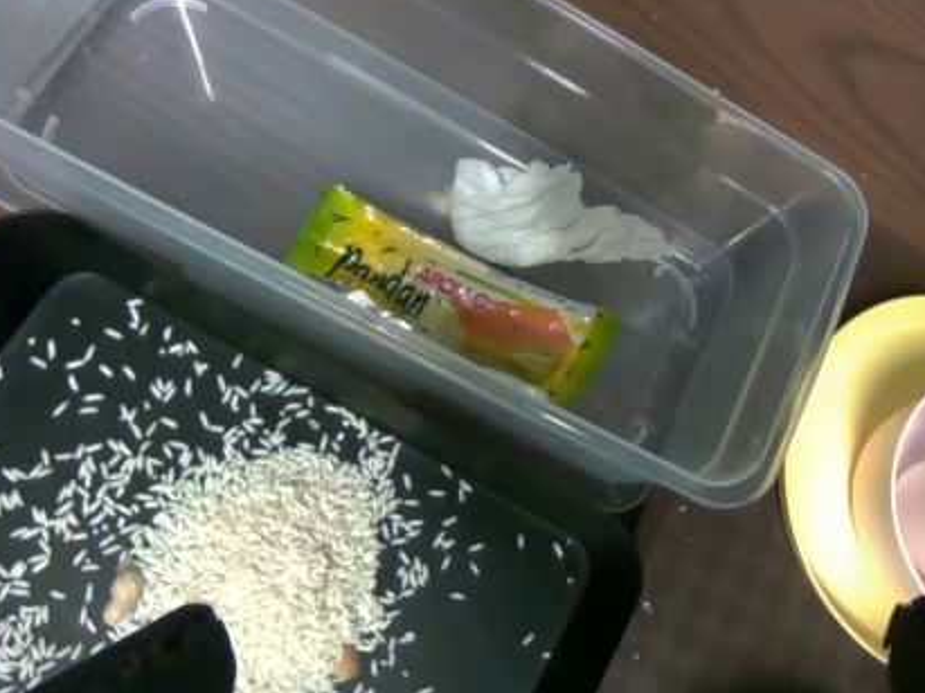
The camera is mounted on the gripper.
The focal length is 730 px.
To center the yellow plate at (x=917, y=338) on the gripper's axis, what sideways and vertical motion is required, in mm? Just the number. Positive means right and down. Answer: [182, 70]
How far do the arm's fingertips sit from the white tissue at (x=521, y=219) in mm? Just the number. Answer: 231
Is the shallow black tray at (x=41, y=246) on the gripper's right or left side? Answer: left
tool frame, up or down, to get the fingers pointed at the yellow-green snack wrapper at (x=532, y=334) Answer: down
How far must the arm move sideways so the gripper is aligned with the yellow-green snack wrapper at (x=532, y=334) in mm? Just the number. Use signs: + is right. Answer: -10
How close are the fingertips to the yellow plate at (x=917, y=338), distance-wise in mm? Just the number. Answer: 333
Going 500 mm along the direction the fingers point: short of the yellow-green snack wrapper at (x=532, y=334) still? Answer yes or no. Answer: no
